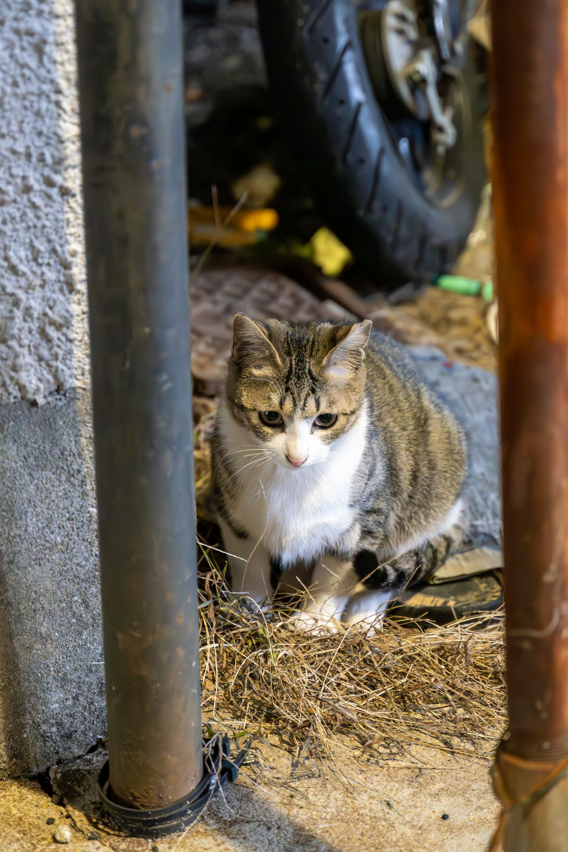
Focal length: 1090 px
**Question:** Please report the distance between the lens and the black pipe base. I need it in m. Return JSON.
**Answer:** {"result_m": 0.802}

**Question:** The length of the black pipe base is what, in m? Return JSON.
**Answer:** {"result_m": 0.115}

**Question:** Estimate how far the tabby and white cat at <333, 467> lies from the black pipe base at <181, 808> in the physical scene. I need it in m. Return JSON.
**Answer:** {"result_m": 0.335}

